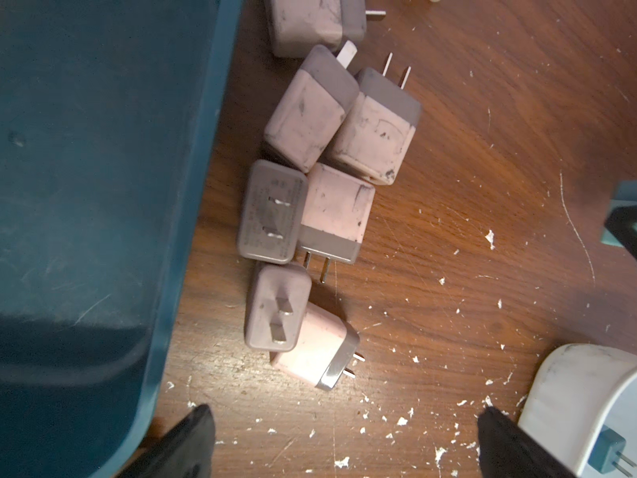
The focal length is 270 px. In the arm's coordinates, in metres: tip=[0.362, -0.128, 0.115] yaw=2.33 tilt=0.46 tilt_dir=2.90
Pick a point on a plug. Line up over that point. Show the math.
Plug: at (316, 361)
Going straight down, the gripper lands at: (305, 331)
Offset right in the picture: about 0.010 m
Offset up in the picture: about -0.029 m
Picture right, in the arm's axes = (cos(yaw), sin(yaw)) = (cos(2.33), sin(2.33)) = (-0.688, 0.725)
Picture up, in the arm's axes = (-sin(yaw), cos(yaw)) = (-0.725, -0.688)
Move = offset right * picture right + offset up * picture up = 0.010 * (-0.688, 0.725) + (-0.029) * (-0.725, -0.688) = (0.014, 0.027) m
Target = tip + move = (0.362, -0.128) + (0.014, 0.027) = (0.376, -0.101) m
Length of the move = sqrt(0.014^2 + 0.027^2) = 0.030 m
Lined up to begin with (within 0.02 m)? 0.030 >= 0.02, so no
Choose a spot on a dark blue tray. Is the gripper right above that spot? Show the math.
Dark blue tray: at (93, 83)
Going straight down, the gripper lands at: (305, 331)
Offset right in the picture: about -0.084 m
Offset up in the picture: about 0.113 m
Picture right, in the arm's axes = (cos(yaw), sin(yaw)) = (cos(2.33), sin(2.33)) = (-0.688, 0.725)
Picture up, in the arm's axes = (-sin(yaw), cos(yaw)) = (-0.725, -0.688)
Move = offset right * picture right + offset up * picture up = -0.084 * (-0.688, 0.725) + 0.113 * (-0.725, -0.688) = (-0.024, -0.139) m
Target = tip + move = (0.362, -0.128) + (-0.024, -0.139) = (0.338, -0.267) m
Length of the move = sqrt((-0.024)^2 + (-0.139)^2) = 0.141 m
Lined up (within 0.02 m)? 0.141 >= 0.02, so no
